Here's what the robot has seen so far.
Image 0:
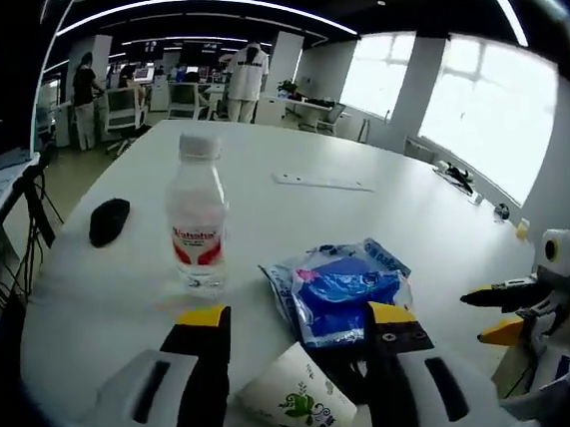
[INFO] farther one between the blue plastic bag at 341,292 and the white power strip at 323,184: white power strip
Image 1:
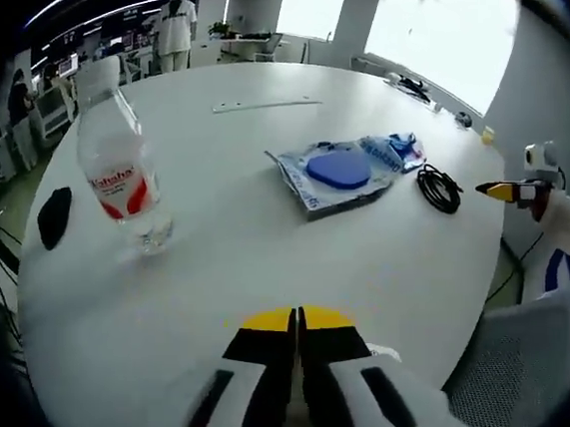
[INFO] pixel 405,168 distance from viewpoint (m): 0.338
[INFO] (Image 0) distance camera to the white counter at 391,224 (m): 0.439
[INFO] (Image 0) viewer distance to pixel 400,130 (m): 2.709
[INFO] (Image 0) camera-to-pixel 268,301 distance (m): 0.232
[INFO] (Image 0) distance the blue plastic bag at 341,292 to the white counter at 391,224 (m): 0.304
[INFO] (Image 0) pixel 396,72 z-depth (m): 2.637
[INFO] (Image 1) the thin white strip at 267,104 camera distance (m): 0.442
